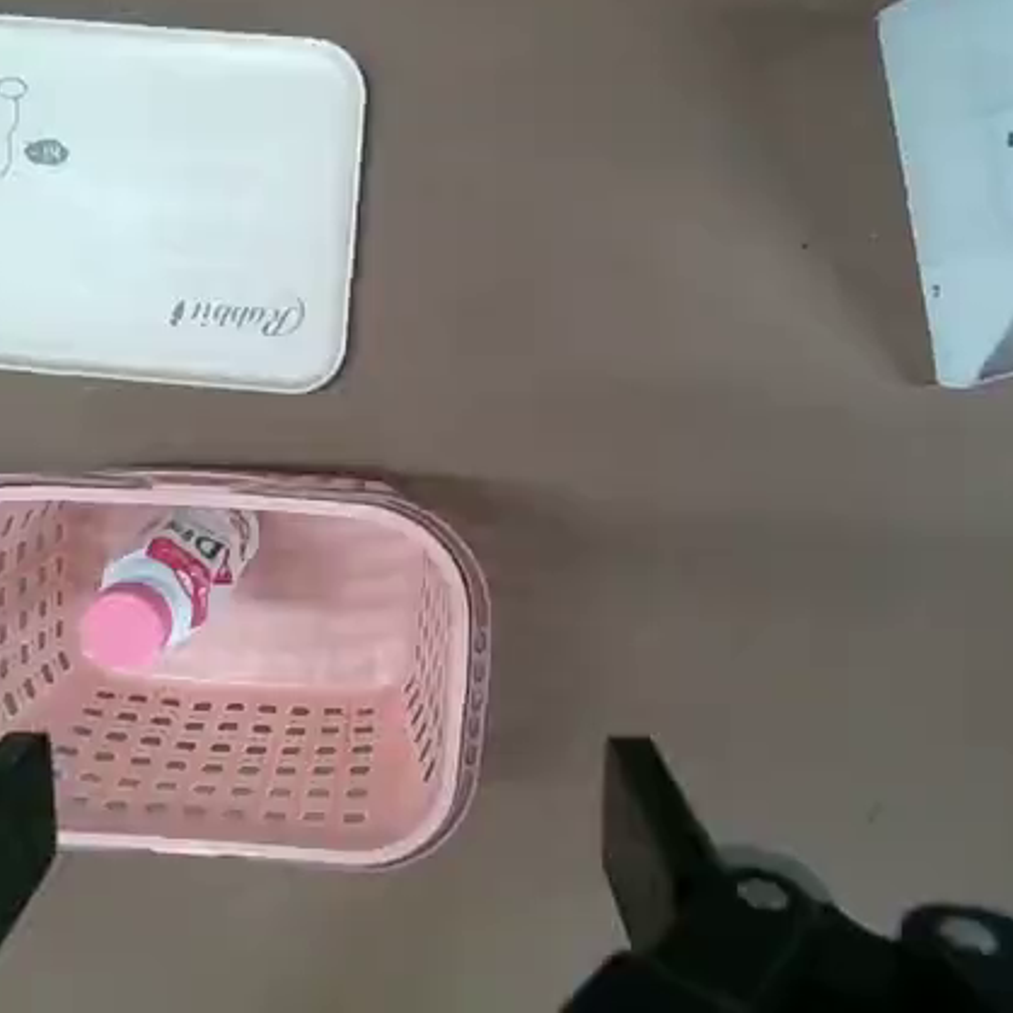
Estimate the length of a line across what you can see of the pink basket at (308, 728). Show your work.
True size ≈ 20.5 cm
Edges: (176, 852), (202, 475)
Apparent size = √((202 - 176)² + (852 - 475)²) = 378 px
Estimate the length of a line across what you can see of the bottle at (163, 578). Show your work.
True size ≈ 5.1 cm
Edges: (136, 549), (203, 621)
Apparent size = √((203 - 136)² + (621 - 549)²) = 98 px
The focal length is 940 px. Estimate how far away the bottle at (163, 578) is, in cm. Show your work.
Depth = focal length · true size / apparent size = 940 · 5.1 / 98 = 48.9 cm
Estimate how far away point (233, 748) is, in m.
0.591
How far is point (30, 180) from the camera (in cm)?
60.3
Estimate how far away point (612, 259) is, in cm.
60.2
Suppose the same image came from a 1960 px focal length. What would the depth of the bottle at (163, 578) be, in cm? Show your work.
Depth = focal length · true size / apparent size = 1960 · 5.1 / 98 = 102.0 cm
